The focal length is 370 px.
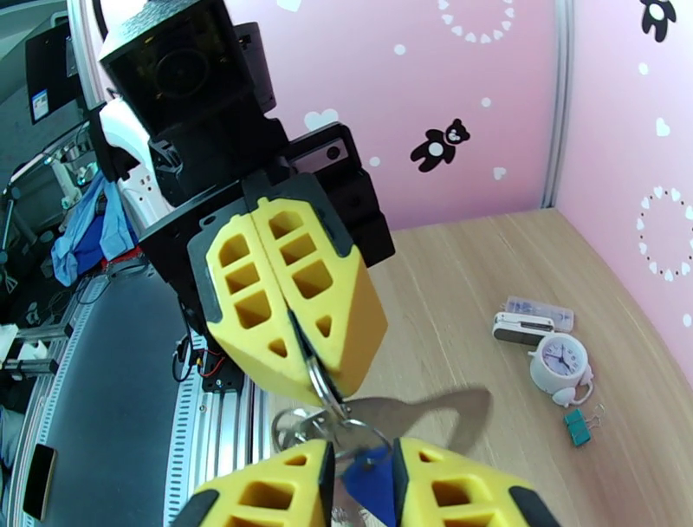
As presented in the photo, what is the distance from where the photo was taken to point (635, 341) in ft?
1.615

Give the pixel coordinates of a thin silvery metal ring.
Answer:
(317,375)

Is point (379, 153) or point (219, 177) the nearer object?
point (219, 177)

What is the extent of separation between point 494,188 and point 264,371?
855 mm

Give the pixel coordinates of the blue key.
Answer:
(368, 482)

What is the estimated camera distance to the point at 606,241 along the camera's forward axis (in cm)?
65.6

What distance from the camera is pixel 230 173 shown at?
0.147m

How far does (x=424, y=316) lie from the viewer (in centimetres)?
60.1

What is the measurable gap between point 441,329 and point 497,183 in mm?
452

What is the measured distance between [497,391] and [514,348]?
0.286 feet

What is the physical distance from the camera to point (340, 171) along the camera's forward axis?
0.154 metres

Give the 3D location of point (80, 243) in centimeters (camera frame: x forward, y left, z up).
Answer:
(75.0, 75.6, 8.0)

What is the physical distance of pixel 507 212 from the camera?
34.88 inches

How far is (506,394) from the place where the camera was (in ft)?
1.546

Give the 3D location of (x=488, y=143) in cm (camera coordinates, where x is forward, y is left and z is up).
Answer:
(76.3, -29.5, 29.7)

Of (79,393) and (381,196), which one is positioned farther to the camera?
(381,196)

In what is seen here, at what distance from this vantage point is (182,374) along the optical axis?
21.30 inches

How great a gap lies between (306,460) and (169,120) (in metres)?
0.105
